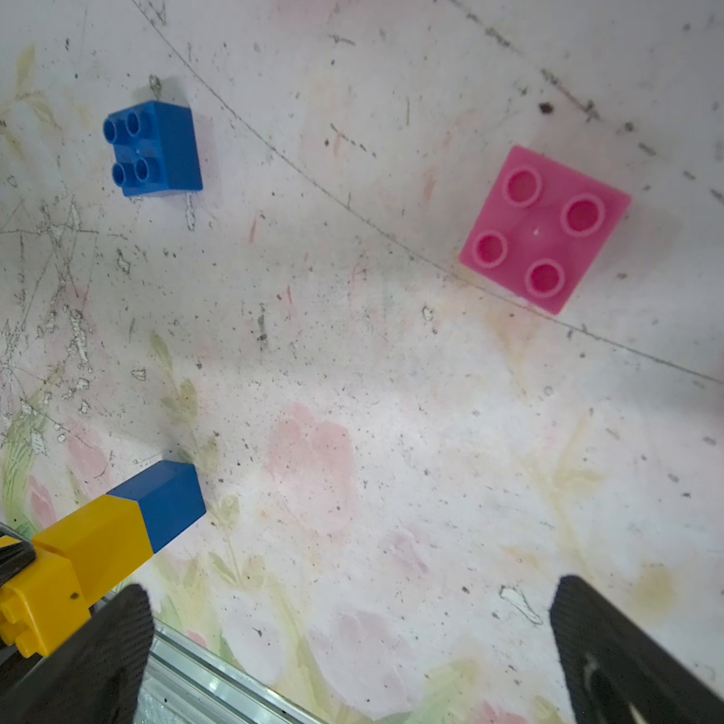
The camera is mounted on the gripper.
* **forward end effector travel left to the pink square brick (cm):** 5.3
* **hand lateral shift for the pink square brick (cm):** right 5.2
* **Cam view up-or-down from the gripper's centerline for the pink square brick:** up
